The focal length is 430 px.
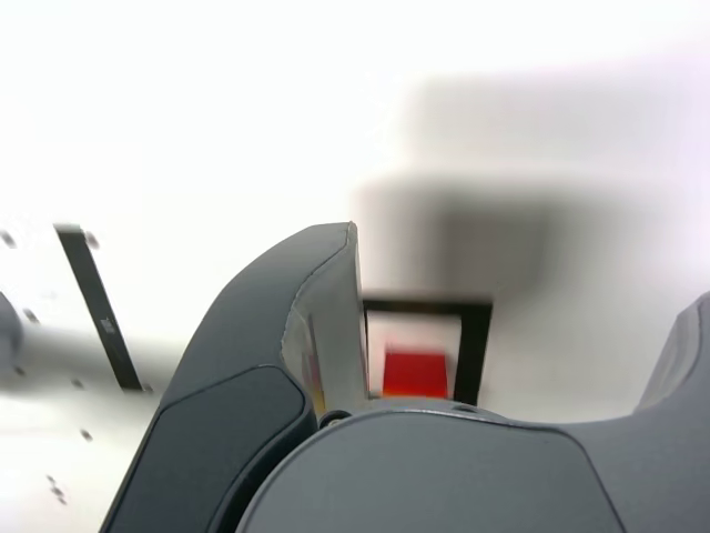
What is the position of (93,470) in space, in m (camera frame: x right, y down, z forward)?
(-0.254, 0.200, 0.421)

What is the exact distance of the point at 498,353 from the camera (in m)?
0.290

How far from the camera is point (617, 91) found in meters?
0.205

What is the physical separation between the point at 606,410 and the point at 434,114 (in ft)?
0.781

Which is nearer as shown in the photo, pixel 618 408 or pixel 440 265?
pixel 440 265

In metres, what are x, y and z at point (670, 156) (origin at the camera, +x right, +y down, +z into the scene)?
(0.161, -0.056, 0.216)

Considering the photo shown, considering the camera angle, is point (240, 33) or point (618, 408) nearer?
point (240, 33)

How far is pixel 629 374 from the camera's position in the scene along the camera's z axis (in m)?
0.284

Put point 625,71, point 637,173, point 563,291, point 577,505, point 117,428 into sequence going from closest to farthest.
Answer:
1. point 577,505
2. point 625,71
3. point 637,173
4. point 563,291
5. point 117,428

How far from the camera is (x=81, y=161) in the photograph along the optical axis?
0.855 feet

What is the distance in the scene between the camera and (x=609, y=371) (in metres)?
0.285

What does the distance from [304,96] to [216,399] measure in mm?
190

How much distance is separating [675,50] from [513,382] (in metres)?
0.210

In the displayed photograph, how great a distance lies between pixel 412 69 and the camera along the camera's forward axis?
0.212m

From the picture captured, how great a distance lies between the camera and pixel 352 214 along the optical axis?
25.4cm

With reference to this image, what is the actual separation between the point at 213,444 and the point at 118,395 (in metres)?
0.357

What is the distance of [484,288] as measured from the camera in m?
0.267

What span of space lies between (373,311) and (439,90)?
140mm

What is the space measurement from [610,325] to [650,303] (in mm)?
25

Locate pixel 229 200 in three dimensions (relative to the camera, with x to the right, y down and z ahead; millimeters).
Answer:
(-74, -40, 260)

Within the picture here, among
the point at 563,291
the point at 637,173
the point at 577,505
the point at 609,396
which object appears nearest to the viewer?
the point at 577,505

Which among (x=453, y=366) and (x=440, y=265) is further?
(x=453, y=366)

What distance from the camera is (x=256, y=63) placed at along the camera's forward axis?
220mm
